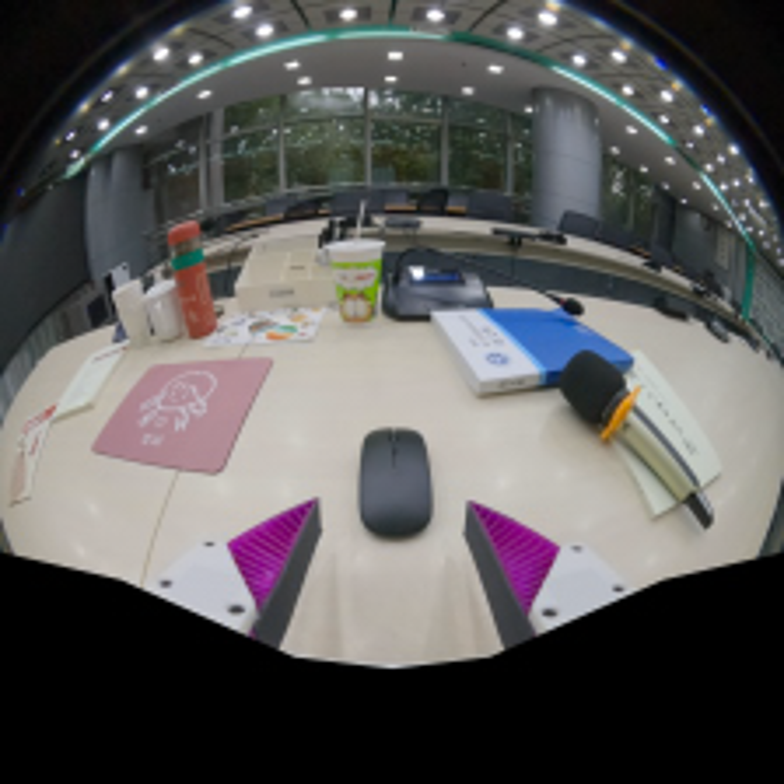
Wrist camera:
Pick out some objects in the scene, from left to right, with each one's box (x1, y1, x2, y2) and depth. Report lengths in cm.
pink mouse pad: [94, 357, 273, 472], 31.4 cm
red bottle: [168, 220, 217, 340], 38.7 cm
colorful sticker sheet: [203, 308, 326, 346], 51.5 cm
beige cardboard box: [234, 248, 336, 312], 56.6 cm
green and white cup: [326, 238, 385, 322], 42.4 cm
black computer mouse: [360, 427, 434, 536], 22.0 cm
microphone: [388, 245, 584, 315], 47.1 cm
blue and white book: [430, 308, 634, 396], 39.3 cm
microphone: [560, 350, 714, 528], 26.9 cm

